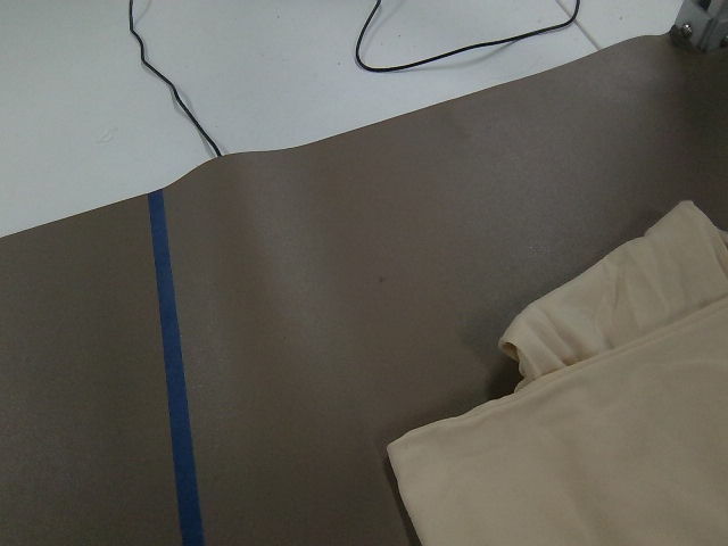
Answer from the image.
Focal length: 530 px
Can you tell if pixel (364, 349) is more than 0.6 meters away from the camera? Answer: No.
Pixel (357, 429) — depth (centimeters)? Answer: 25.3 centimeters.
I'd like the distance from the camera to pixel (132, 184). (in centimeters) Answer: 49.6 centimeters.
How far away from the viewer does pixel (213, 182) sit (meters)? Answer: 0.340 meters.
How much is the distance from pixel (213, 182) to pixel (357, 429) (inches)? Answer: 7.3 inches.
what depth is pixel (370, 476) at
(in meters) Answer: 0.241 meters.
